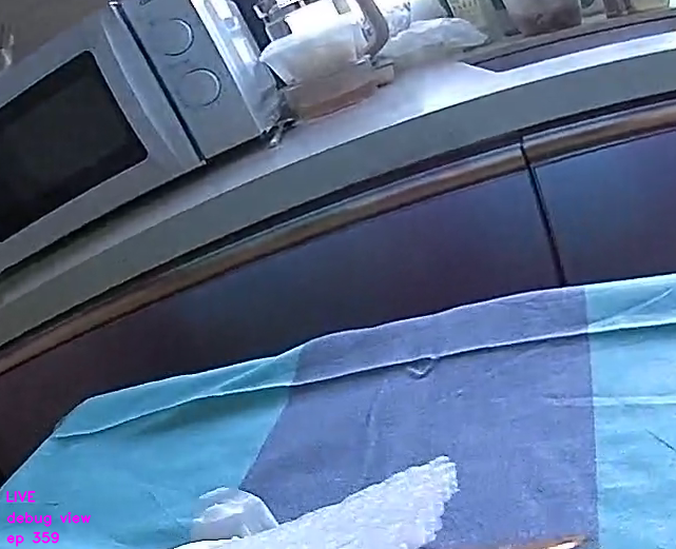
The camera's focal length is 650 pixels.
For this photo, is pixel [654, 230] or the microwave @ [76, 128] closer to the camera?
pixel [654, 230]
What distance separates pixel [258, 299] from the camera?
around 64.1cm
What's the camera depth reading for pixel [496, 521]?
around 22.1cm
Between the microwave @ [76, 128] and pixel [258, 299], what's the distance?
around 36.9cm
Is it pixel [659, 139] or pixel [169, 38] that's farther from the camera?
pixel [169, 38]
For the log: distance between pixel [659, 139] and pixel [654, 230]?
around 9.1cm
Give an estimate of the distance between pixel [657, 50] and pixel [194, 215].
around 47.7cm
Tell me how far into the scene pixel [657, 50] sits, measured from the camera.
around 54.6cm
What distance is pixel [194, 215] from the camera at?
around 62.2cm
